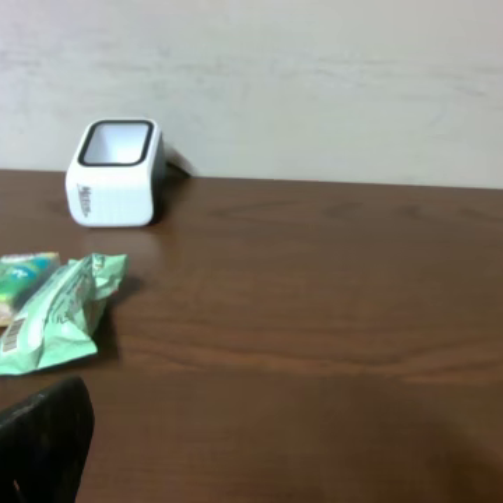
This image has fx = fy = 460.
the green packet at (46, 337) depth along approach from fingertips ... 0.174 meters
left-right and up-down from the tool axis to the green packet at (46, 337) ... 0.178 meters to the left, then 0.105 meters down
